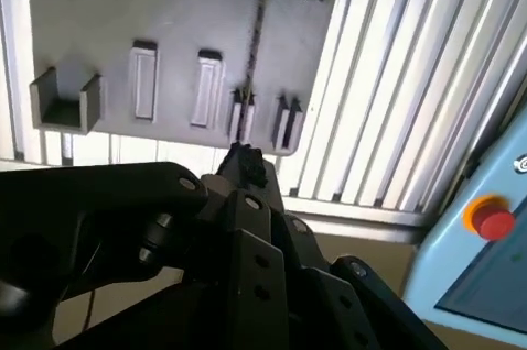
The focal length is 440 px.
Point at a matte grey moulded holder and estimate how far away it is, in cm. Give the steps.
Location: (181, 35)
Endpoints: (33, 41), (323, 41)
Span in pixels = 323 - 33 = 290 px
True span ≈ 21.0 cm
Distance from the camera = focal length × true span / span in pixels = 440 × 21.0 / 290 = 31.9 cm
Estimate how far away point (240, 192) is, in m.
0.12
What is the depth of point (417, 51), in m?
0.33
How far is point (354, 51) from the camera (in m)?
0.33
